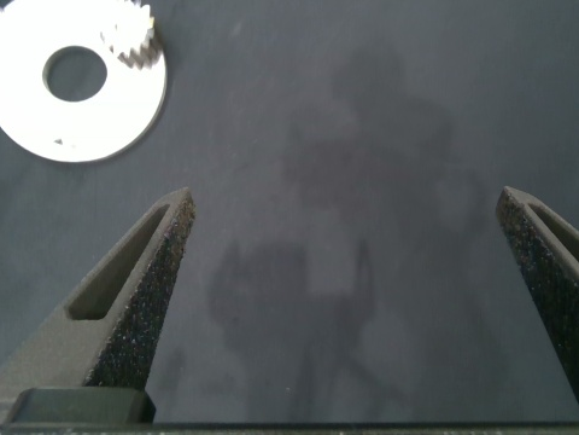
[request] depth of the disc located at 27,109
I need it in cm. Round it. Say it as you would aloud.
[reply] thirty-one centimetres
[request] How far apart, point to point, are the surface at 562,332 and the disc located at 27,109 (cm)? Round it. Say it as you would aloud.
[reply] thirty-seven centimetres
[request] What depth does the camera see the surface at 286,303 at (cm)? Round it. Say it as you would aloud.
[reply] thirty-two centimetres
